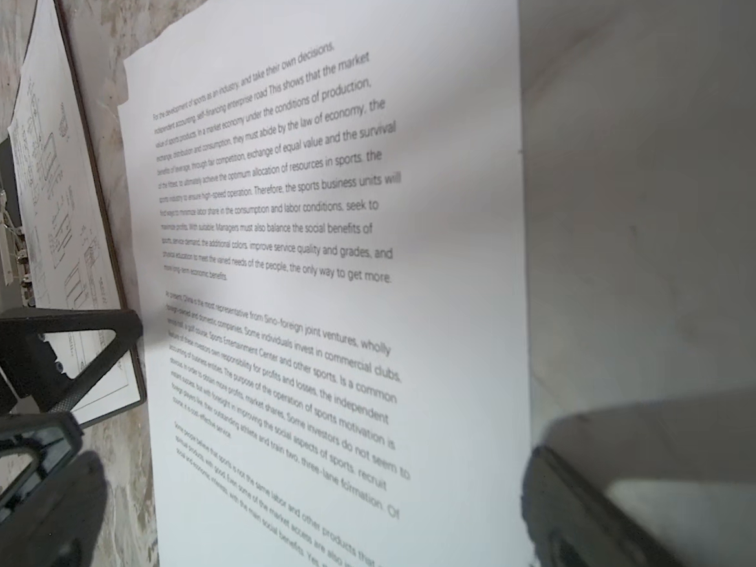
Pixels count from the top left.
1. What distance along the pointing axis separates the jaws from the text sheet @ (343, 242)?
Approx. 5.4 cm.
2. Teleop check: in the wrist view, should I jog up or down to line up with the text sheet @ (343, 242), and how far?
Up by 2.3 cm.
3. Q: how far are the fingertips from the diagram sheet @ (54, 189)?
Approx. 34.4 cm.
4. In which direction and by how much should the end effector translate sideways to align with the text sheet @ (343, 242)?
Right by 1.0 cm.
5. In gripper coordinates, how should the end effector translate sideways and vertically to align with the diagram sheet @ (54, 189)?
Left by 21.0 cm; down by 4.9 cm.
